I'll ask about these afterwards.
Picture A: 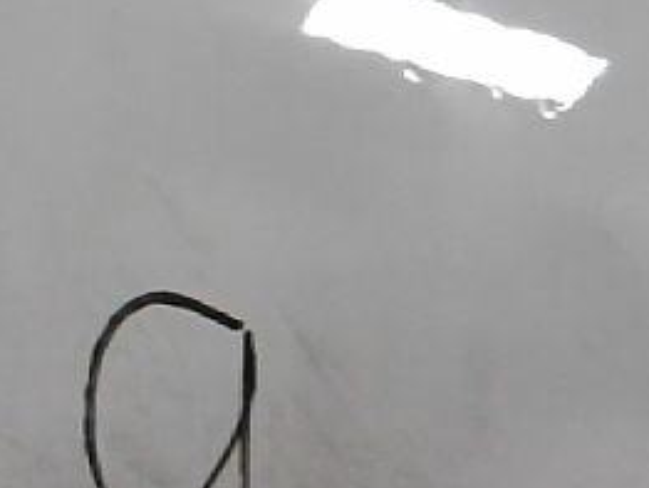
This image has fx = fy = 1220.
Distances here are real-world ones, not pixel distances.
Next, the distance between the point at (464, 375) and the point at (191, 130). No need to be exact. The actual distance between the point at (464, 375) and the point at (191, 130) is close to 12 centimeters.
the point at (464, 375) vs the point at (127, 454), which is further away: In this photo, of the point at (464, 375) and the point at (127, 454), the more distant one is the point at (464, 375).
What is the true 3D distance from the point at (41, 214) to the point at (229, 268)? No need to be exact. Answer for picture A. Between the point at (41, 214) and the point at (229, 268), the distance is 5 centimeters.
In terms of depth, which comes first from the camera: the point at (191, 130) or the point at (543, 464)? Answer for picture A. Depth-wise, of the point at (191, 130) and the point at (543, 464), the nearer is the point at (191, 130).
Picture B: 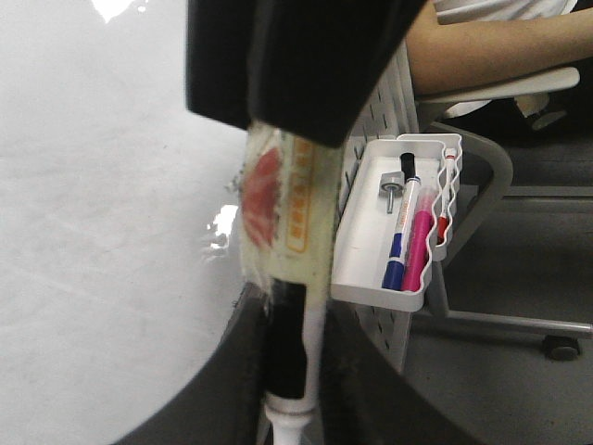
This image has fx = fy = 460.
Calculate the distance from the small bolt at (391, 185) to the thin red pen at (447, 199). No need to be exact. The real-world distance between the small bolt at (391, 185) and the thin red pen at (447, 199) is approximately 6 centimeters.
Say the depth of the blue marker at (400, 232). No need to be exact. The photo places the blue marker at (400, 232) at a depth of 43 centimeters.
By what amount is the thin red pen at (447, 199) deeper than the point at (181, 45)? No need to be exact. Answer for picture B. The additional distance from the camera to the thin red pen at (447, 199), beyond the point at (181, 45), is 19 centimeters.
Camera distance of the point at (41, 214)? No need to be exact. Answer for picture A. From the lens, the point at (41, 214) is about 24 centimeters away.
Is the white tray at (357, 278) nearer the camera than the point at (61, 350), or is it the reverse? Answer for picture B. Between the white tray at (357, 278) and the point at (61, 350), the one more in the foreground is the point at (61, 350).
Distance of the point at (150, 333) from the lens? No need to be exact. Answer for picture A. The camera is separated from the point at (150, 333) by 26 centimeters.
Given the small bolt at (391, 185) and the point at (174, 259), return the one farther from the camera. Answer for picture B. Comparing the point at (174, 259) and the small bolt at (391, 185), the more distant object is the small bolt at (391, 185).
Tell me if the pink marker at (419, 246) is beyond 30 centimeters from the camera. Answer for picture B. yes
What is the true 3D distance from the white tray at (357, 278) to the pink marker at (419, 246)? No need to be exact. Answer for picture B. A string stretched from the white tray at (357, 278) to the pink marker at (419, 246) would measure 6 centimeters.
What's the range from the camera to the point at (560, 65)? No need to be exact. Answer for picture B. Judging by eye, the point at (560, 65) is 60 centimeters from the camera.
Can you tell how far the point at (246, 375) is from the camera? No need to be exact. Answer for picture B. From where the picture was taken, the point at (246, 375) is about 8 centimeters away.
